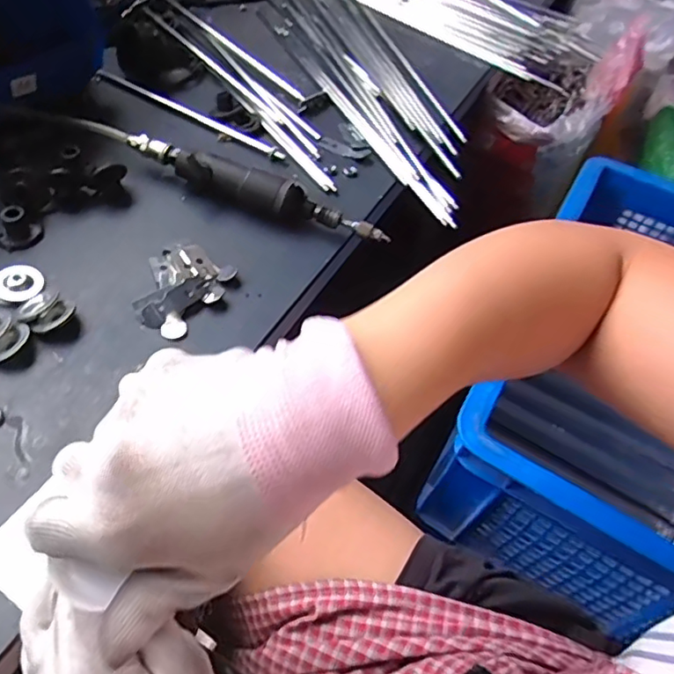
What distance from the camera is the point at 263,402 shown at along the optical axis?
0.20 meters

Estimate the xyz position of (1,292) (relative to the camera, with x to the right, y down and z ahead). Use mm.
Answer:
(-282, -37, 450)

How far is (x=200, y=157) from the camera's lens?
549 mm

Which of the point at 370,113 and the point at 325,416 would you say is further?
the point at 370,113

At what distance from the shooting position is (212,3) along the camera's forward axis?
33.35 inches

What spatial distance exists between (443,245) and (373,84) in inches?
11.17

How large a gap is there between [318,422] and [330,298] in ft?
1.68

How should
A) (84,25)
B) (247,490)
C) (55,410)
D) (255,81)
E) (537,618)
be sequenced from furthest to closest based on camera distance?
(255,81) → (84,25) → (537,618) → (55,410) → (247,490)

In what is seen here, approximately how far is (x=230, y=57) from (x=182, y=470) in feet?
2.23

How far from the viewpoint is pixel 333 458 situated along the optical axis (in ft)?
0.67

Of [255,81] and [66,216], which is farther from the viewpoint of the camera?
[255,81]

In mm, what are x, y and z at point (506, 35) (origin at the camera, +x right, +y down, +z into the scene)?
(255, -462, 880)

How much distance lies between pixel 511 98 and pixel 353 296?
1.741ft

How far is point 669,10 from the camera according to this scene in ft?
3.34

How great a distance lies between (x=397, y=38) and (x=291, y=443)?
806 millimetres

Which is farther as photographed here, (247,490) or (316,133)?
(316,133)

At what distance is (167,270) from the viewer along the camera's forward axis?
49.2 centimetres

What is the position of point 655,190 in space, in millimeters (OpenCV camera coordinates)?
(427, -202, 820)

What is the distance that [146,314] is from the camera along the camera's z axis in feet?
1.53

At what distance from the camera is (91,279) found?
475 millimetres

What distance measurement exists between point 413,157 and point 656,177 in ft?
1.29

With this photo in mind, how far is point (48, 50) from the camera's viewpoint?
63.6cm

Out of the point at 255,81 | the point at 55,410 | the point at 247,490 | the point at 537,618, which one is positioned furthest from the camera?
the point at 255,81
